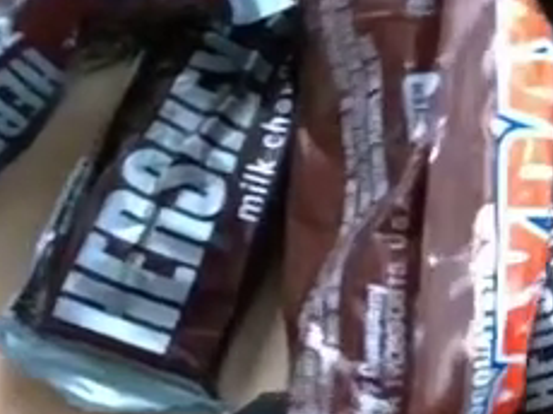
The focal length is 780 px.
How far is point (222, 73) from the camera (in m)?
0.099
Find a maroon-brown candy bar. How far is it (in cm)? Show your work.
Location: (157, 241)
Endpoints: (96, 408), (215, 29)
Span in the image = sqrt((215 - 96)^2 + (408 - 29)^2) = 397 px
True span ≈ 5.0 cm
Distance from the camera = focal length * true span / span in the image = 780 * 5.0 / 397 = 9.8 cm
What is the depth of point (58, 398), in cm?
10.1
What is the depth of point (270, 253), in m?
0.105
